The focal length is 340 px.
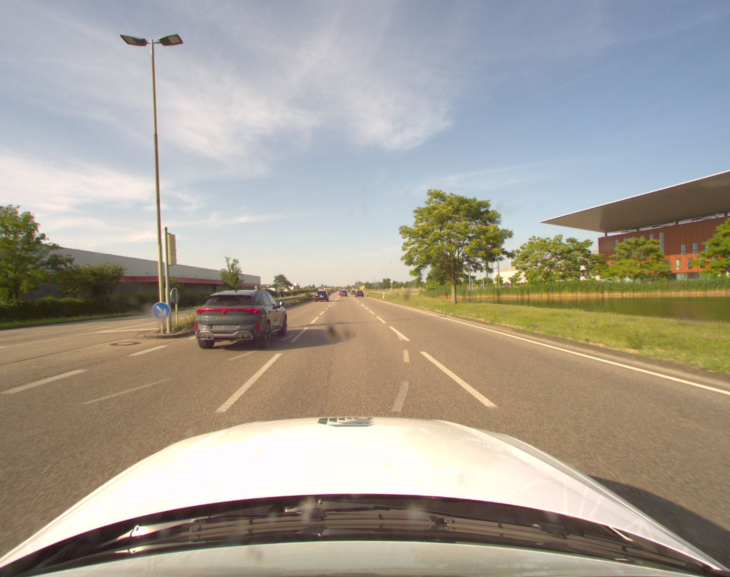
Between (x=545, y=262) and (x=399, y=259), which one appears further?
(x=545, y=262)

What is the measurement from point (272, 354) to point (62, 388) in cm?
396

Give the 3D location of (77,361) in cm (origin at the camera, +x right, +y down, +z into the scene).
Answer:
(-644, 161, 702)

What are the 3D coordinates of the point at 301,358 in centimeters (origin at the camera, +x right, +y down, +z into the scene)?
(-149, 159, 762)

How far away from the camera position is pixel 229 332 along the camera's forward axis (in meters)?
7.15

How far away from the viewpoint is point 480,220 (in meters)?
36.4

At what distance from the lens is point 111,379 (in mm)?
5588

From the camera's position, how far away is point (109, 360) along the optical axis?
282 inches

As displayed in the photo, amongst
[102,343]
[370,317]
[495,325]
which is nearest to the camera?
[102,343]

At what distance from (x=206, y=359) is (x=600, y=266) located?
74.7 m

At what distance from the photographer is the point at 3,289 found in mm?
29596

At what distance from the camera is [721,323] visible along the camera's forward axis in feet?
49.6

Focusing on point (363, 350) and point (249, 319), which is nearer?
point (249, 319)

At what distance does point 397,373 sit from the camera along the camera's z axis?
20.3 feet

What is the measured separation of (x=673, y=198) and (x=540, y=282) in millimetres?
47131

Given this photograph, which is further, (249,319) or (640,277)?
(640,277)

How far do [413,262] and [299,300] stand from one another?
17.4 m

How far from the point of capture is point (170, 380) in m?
5.68

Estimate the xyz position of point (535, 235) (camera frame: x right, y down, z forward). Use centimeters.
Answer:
(3348, -1033, 6923)

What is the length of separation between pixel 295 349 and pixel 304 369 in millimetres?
2457

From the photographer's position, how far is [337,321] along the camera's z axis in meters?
17.0

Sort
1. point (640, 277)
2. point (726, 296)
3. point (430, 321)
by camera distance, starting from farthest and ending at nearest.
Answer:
point (640, 277)
point (726, 296)
point (430, 321)

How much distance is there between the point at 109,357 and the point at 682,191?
107 m
